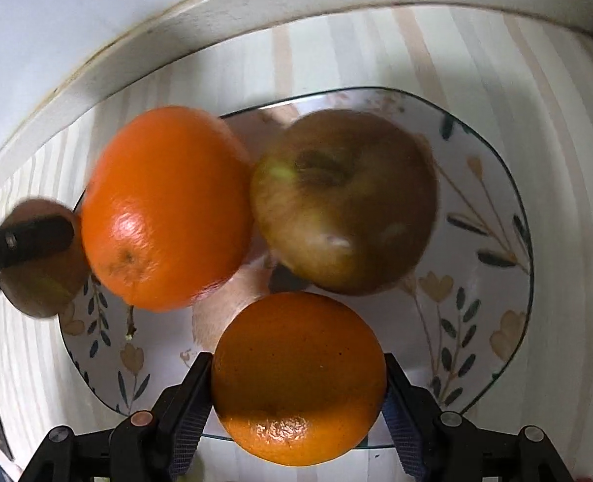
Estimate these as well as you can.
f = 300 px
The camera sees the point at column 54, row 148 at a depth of 9.5 inches.
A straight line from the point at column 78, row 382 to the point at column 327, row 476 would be 8.4 inches long.
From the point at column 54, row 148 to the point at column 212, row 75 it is 8.2 inches.
